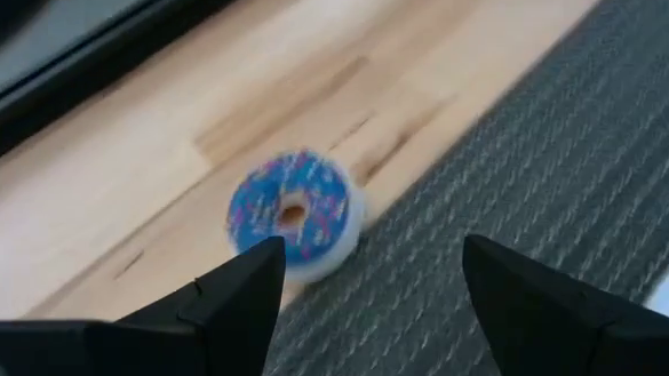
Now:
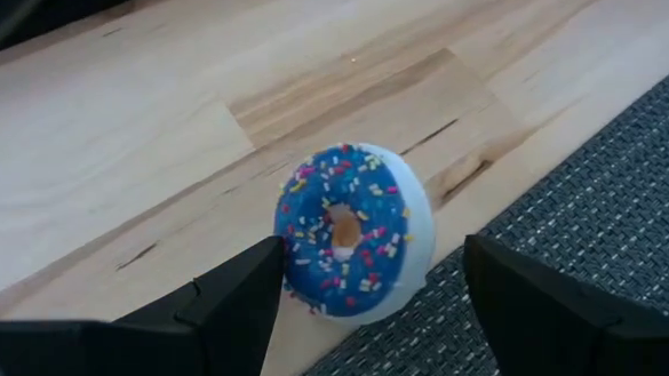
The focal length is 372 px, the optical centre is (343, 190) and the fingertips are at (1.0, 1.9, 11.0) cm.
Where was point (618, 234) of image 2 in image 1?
[523, 183]
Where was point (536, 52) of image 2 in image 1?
[441, 41]
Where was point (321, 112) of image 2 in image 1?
[264, 128]
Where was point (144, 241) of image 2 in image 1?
[133, 253]
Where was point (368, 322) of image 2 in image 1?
[318, 279]
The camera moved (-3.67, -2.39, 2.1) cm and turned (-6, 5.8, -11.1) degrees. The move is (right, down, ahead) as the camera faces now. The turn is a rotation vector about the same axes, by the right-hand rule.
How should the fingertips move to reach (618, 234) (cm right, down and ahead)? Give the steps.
In image 1: (523, 183)
Lens distortion: small
Corrected for the turn = (523, 183) rotated by (6, -5.8, 11.1) degrees = (481, 175)
Disparity in x = 481 - 618 = -137 px
Pixels from centre = 481 - 343 = 138 px
Depth = (focal length * move right - pixels from centre * move ahead) / disparity = (372 * (-3.67) - 138 * 2.1) / (-137) = (-1365.24 - 289.8) / (-137) = -1655.04 / (-137) = 12.1 cm
Right of the camera ≈ 9.1 cm
Down from the camera ≈ 1.5 cm
Offset = (right, down, depth) - fingertips = (9.1, 1.5, 12.1) - (1.0, 1.9, 11.0) = (8.1, -0.4, 1.1) cm
If I closed now, would that point be between the fingertips? no
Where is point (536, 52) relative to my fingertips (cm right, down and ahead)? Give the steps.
In image 1: (441, 41)
Lens distortion: small
Corrected for the turn = (441, 41) rotated by (6, -5.8, 11.1) degrees = (436, 17)
Disparity in x = 436 - 536 = -100 px
Pixels from centre = 436 - 343 = 93 px
Depth = (focal length * move right - pixels from centre * move ahead) / disparity = (372 * (-3.67) - 93 * 2.1) / (-100) = (-1365.24 - 195.3) / (-100) = -1560.54 / (-100) = 15.6 cm
Right of the camera ≈ 8.2 cm
Down from the camera ≈ -5.9 cm
Offset = (right, down, depth) - fingertips = (8.2, -5.9, 15.6) - (1.0, 1.9, 11.0) = (7.2, -7.8, 4.6) cm
If I closed now, would that point be between the fingertips? no
